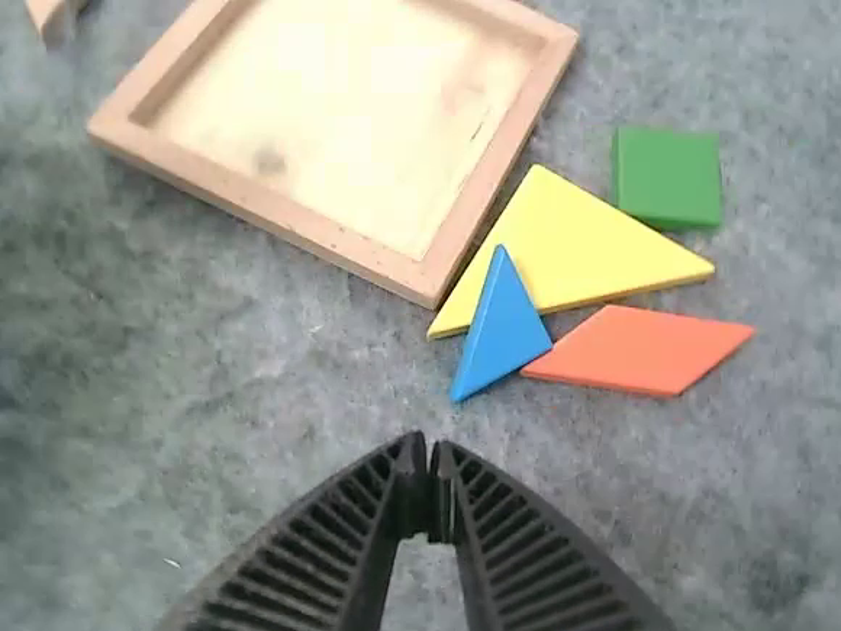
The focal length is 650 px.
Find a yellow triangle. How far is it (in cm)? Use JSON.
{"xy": [577, 253], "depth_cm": 21.0}
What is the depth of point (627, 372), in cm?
19.8
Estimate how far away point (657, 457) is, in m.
0.20
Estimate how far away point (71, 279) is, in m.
0.20
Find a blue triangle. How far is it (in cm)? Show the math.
Pixel: (508, 337)
Edges: (472, 322), (550, 347)
Size in the image = √((550 - 472)² + (347 - 322)²) = 82 px
Real size ≈ 2.5 cm
Depth = focal length × real size / size in the image = 650 × 2.5 / 82 = 19.8 cm
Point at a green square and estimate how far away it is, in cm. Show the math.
Pixel: (664, 170)
Edges: (614, 178), (719, 178)
Size in the image = 719 - 614 = 105 px
Real size ≈ 3.7 cm
Depth = focal length × real size / size in the image = 650 × 3.7 / 105 = 22.9 cm
